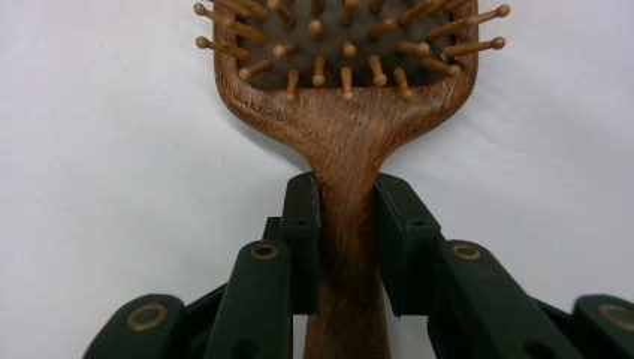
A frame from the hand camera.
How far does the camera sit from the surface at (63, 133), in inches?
Around 4.6 inches.
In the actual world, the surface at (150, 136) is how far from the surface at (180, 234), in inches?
Around 1.4 inches.
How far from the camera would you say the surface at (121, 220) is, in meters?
Around 0.114 meters.
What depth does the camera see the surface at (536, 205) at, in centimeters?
Around 11.0 centimeters.
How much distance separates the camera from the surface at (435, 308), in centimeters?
Around 7.0 centimeters.
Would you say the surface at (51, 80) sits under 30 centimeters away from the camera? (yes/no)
Yes.
